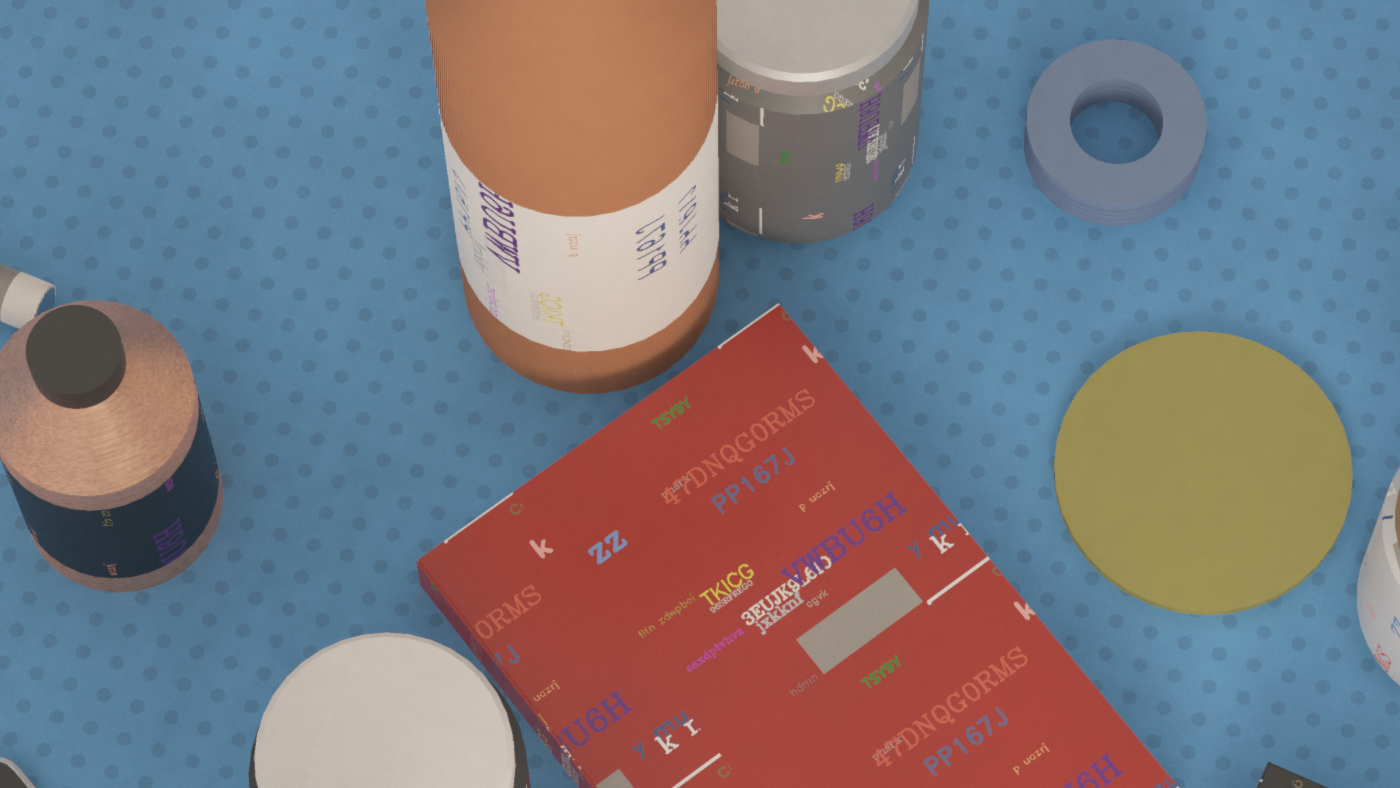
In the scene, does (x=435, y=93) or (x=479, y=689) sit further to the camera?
(x=435, y=93)

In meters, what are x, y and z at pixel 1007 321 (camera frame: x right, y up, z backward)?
(0.105, 0.025, -1.724)

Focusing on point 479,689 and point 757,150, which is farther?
point 757,150

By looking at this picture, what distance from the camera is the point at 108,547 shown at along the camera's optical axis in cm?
164.8

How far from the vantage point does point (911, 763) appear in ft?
5.386

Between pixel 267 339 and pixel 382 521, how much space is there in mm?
78

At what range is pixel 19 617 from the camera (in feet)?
5.538

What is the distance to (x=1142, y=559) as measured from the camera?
168.8 centimetres

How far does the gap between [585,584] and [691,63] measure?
0.745 ft

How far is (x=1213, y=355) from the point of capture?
1.714m

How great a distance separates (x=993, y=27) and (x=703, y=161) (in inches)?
8.15

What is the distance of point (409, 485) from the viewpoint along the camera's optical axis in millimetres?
1704

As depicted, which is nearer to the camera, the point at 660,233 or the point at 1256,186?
the point at 660,233

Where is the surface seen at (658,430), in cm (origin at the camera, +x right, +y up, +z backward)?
(-1.4, -1.2, -168.3)

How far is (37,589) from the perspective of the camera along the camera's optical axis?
1691 mm

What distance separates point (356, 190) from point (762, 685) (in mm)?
235

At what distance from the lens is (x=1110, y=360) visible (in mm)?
1714
